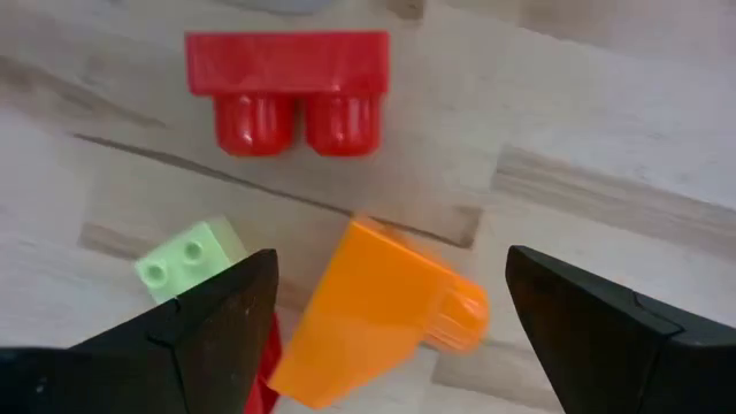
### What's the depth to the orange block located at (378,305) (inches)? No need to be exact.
About 5 in

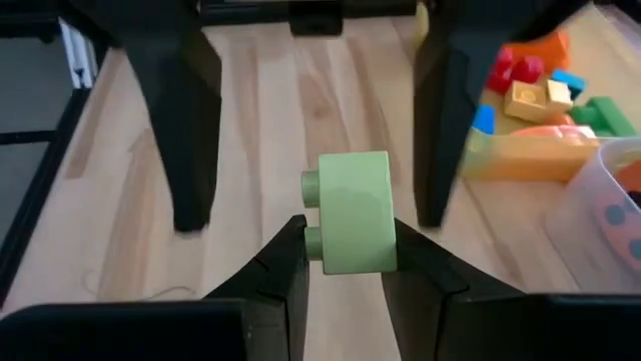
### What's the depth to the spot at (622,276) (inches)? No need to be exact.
About 9 in

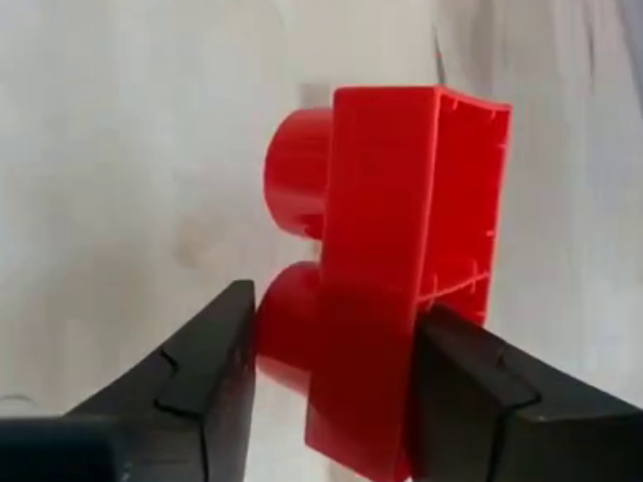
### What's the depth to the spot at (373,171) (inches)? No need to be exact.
About 3 in

